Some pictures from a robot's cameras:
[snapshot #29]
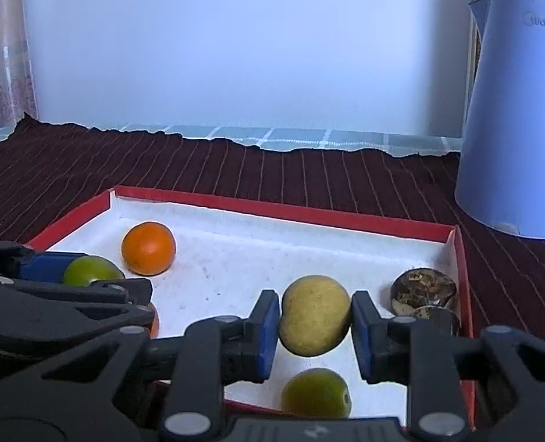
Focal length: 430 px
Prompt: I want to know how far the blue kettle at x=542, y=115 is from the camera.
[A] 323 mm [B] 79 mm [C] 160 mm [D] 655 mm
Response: [A] 323 mm

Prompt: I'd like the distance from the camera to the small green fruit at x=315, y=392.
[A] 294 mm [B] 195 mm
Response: [B] 195 mm

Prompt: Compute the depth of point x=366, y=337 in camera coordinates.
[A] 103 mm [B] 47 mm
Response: [A] 103 mm

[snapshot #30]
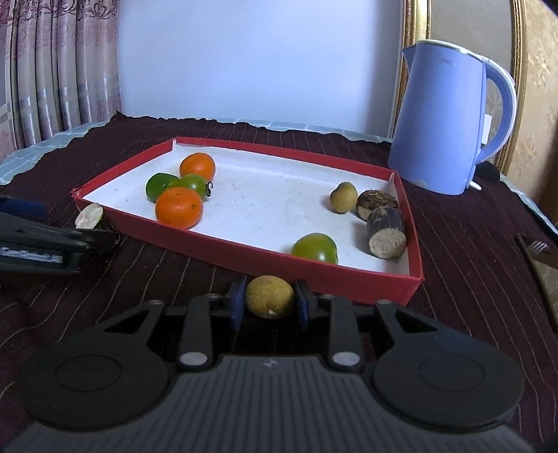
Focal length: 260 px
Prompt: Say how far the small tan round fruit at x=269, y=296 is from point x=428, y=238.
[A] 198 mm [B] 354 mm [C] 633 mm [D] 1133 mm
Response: [A] 198 mm

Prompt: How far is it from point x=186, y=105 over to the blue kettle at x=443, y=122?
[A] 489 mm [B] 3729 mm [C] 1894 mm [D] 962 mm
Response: [D] 962 mm

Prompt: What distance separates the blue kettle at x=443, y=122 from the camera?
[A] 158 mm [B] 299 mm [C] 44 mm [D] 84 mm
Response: [B] 299 mm

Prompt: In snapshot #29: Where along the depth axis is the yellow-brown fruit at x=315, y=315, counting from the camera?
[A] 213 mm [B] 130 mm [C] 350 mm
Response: [B] 130 mm

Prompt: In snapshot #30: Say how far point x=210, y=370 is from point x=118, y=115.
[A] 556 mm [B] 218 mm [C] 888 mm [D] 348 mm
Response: [C] 888 mm

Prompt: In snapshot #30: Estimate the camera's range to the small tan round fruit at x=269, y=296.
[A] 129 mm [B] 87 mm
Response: [A] 129 mm

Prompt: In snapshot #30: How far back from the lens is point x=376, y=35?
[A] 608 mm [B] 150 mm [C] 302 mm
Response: [A] 608 mm

